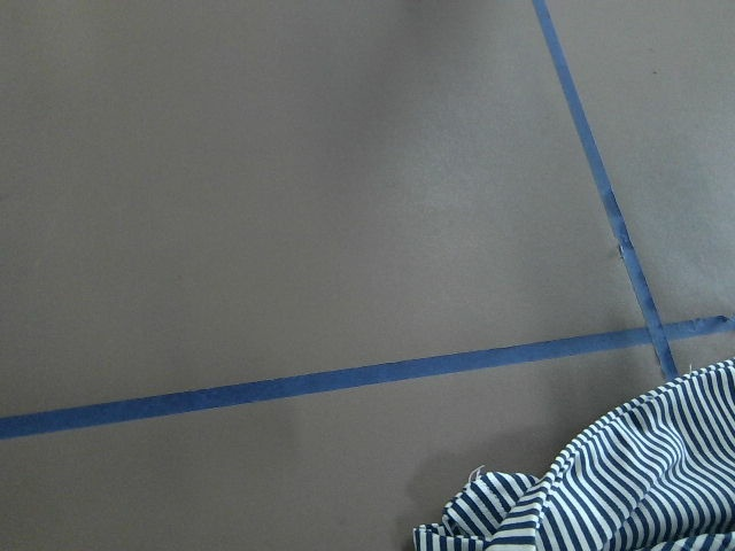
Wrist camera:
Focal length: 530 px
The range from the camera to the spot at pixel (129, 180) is 0.30 m.
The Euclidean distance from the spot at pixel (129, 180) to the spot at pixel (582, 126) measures 0.29 m.
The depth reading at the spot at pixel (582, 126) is 0.36 m.
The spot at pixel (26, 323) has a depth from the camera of 0.27 m.
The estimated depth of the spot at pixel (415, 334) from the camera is 0.29 m.
